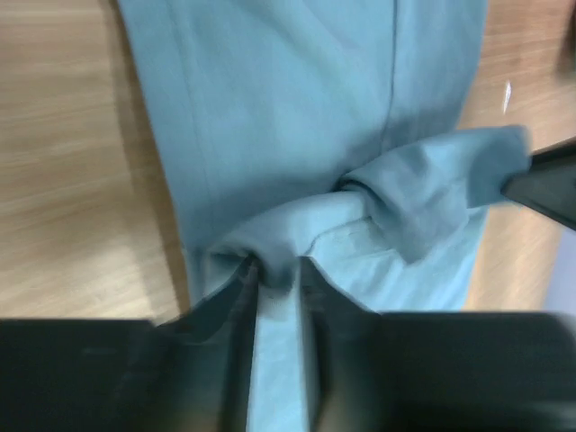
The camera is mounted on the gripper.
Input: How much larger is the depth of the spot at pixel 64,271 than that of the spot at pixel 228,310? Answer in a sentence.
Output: It's 6.1 cm farther away.
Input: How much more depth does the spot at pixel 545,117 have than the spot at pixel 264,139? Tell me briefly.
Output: Roughly 25.0 cm farther from the camera.
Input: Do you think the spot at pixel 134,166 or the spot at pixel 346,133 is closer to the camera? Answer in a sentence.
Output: It looks like the spot at pixel 134,166 is nearer.
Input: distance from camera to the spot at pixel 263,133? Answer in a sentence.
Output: It's roughly 17.5 cm from the lens.
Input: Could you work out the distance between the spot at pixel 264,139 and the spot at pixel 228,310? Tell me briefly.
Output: roughly 10.8 cm
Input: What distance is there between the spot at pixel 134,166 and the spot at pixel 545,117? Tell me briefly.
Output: About 47.9 cm apart.
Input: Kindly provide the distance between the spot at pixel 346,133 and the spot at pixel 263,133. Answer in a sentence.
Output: It's about 5.8 cm.
